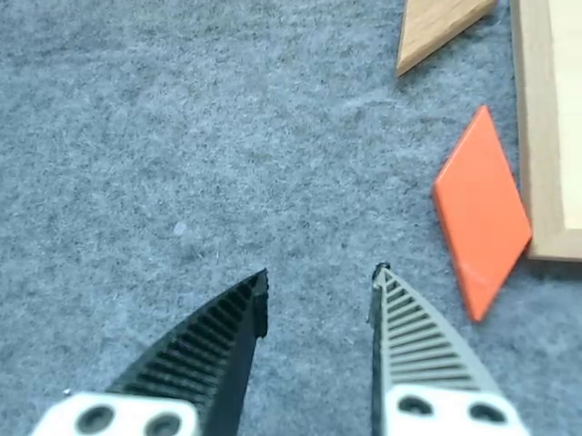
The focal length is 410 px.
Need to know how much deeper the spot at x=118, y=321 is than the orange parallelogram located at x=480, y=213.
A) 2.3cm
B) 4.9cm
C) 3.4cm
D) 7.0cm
A)
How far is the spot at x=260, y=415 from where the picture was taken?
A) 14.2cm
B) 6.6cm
A)
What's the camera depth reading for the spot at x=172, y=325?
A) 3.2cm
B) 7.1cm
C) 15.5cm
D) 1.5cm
C)
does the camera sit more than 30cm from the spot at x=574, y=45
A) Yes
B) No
B)
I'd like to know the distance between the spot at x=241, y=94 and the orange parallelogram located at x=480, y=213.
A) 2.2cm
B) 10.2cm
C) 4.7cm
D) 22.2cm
B)
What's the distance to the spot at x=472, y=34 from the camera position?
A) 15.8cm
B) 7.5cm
A)
